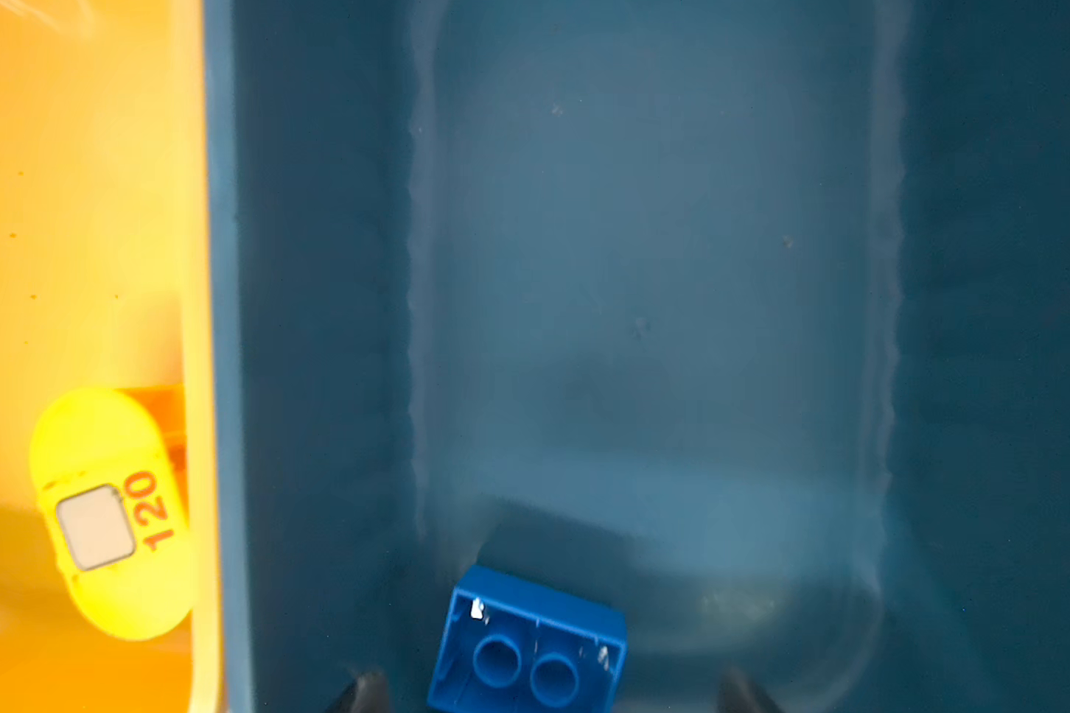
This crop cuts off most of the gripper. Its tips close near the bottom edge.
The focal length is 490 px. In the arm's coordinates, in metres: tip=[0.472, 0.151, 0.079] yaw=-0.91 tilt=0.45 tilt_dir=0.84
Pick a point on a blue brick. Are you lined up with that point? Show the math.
Blue brick: pixel (529, 661)
Where the gripper would land: (559, 615)
Offset right in the image ≈ -0.008 m
Offset up in the image ≈ -0.014 m
Image right, in the arm's axes = (cos(yaw), sin(yaw)) = (cos(-0.91), sin(-0.91)) = (0.614, -0.790)
Image up, in the arm's axes = (-sin(yaw), cos(yaw)) = (0.790, 0.614)
Move = offset right × image right + offset up × image up = -0.008 × (0.614, -0.790) + (-0.014) × (0.790, 0.614) = (-0.016, -0.002) m
Target = tip + move = (0.472, 0.151) + (-0.016, -0.002) = (0.456, 0.149) m
Distance to move = √((-0.016)² + (-0.002)²) = 0.016 m
Lined up (within 0.02 m)? 0.016 < 0.02, so yes
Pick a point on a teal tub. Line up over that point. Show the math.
Teal tub: pixel (1030, 359)
Where the gripper would land: (559, 615)
Offset right in the image ≈ 0.100 m
Offset up in the image ≈ 0.060 m
Image right, in the arm's axes = (cos(yaw), sin(yaw)) = (cos(-0.91), sin(-0.91)) = (0.614, -0.790)
Image up, in the arm's axes = (-sin(yaw), cos(yaw)) = (0.790, 0.614)
Move = offset right × image right + offset up × image up = 0.100 × (0.614, -0.790) + 0.060 × (0.790, 0.614) = (0.109, -0.042) m
Target = tip + move = (0.472, 0.151) + (0.109, -0.042) = (0.581, 0.109) m
Distance to move = √(0.109² + (-0.042)²) = 0.117 m
Lined up before moving (within 0.02 m)? 0.117 ≥ 0.02, so no
